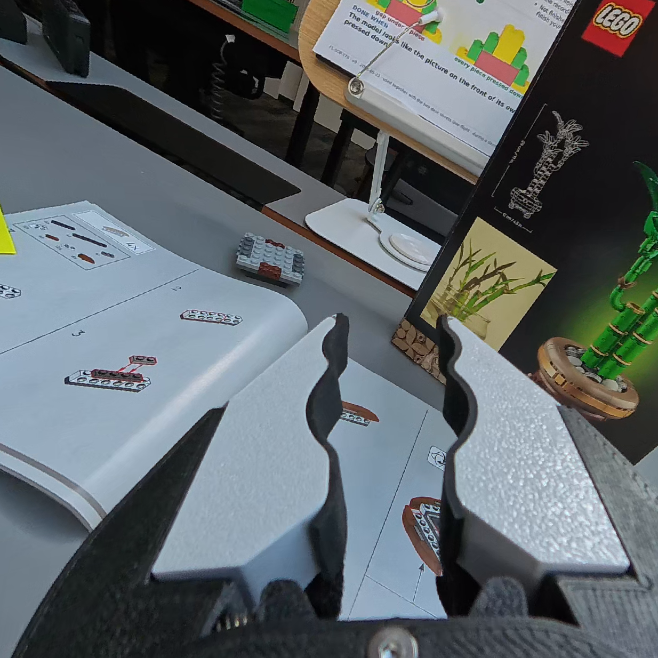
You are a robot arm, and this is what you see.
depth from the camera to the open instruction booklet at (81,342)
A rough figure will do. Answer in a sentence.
Measured from the camera, the open instruction booklet at (81,342) is 242 mm away.
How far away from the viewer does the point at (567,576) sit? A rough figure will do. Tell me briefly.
The scene depth at the point at (567,576) is 55 mm.
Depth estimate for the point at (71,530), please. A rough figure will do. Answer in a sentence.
The camera is separated from the point at (71,530) by 172 mm.
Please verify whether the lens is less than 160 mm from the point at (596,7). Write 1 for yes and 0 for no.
0
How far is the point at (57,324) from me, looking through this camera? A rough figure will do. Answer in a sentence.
From the viewpoint of this photo, the point at (57,324) is 249 mm away.
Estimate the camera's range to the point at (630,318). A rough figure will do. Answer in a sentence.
Looking through the camera, the point at (630,318) is about 231 mm away.
